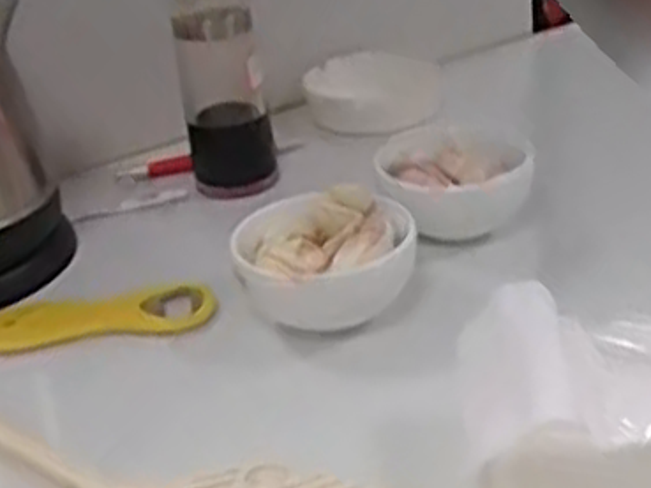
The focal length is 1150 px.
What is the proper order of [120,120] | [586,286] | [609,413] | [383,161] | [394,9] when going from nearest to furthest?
[609,413]
[586,286]
[383,161]
[120,120]
[394,9]

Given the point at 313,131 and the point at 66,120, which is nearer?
the point at 66,120

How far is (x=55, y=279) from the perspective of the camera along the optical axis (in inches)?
29.21

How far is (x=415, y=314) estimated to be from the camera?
0.641m

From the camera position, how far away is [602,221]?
68.5 centimetres

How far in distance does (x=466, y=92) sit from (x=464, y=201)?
0.988 feet

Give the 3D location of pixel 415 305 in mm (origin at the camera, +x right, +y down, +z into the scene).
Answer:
(50, 35, 645)

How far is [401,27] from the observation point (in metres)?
0.955

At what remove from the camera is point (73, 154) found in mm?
784

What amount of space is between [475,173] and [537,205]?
4.3 cm

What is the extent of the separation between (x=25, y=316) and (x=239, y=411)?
0.134 metres

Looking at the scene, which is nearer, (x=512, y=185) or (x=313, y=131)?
(x=512, y=185)

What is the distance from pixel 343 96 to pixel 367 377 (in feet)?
1.019

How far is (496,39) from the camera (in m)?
1.000

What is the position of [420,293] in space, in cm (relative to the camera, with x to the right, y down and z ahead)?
(5.4, 2.8, 64.9)

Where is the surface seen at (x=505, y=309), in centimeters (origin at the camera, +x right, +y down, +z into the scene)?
(7.8, 2.8, 49.5)

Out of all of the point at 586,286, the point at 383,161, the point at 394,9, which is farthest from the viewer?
the point at 394,9

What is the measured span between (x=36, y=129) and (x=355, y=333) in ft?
0.846

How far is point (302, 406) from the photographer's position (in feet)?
2.183

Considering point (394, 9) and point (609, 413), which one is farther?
point (394, 9)

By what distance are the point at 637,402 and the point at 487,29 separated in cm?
60.4

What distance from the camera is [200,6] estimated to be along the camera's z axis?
2.448ft

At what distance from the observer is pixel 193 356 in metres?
0.666
